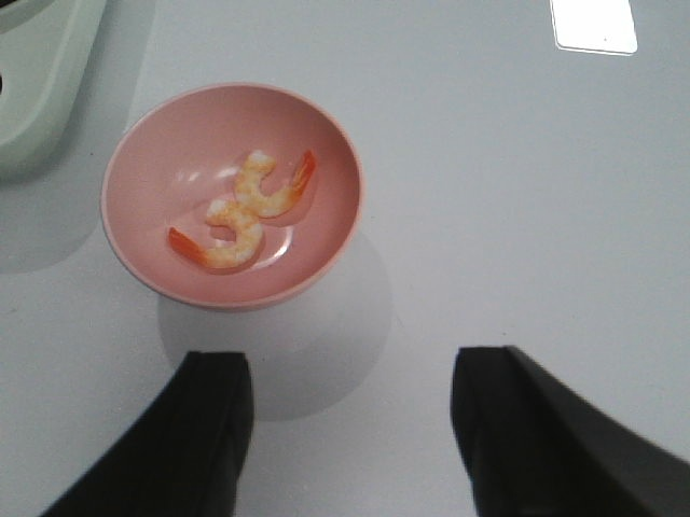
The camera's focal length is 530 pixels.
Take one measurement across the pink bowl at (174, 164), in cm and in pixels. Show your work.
Actual size ≈ 13.1 cm
Edges: (101, 196), (361, 196)
Size in the image = 361 - 101 = 260 px
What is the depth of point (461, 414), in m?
0.103
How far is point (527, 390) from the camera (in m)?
0.093
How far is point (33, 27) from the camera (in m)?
0.312
